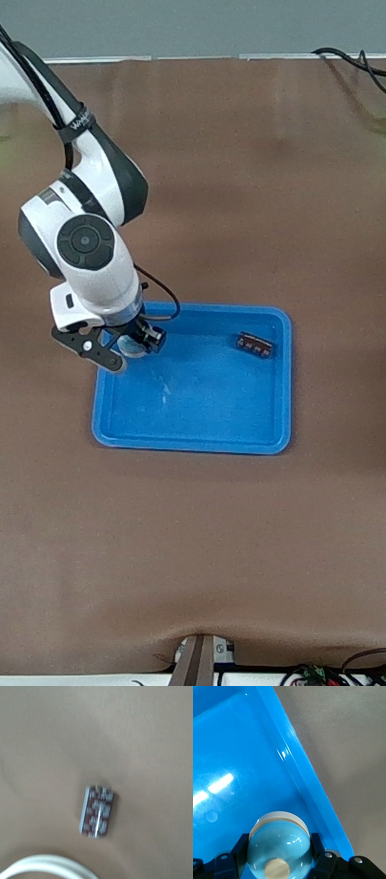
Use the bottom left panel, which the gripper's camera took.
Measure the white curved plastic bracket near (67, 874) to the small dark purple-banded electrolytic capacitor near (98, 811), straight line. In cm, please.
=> 7.8 centimeters
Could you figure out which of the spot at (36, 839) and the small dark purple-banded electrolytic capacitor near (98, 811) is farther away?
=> The spot at (36, 839)
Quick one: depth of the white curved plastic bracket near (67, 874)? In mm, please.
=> 246 millimeters
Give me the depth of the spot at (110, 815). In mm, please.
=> 244 millimeters
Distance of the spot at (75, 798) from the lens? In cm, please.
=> 25.9 centimeters
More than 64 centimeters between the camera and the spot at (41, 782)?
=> No
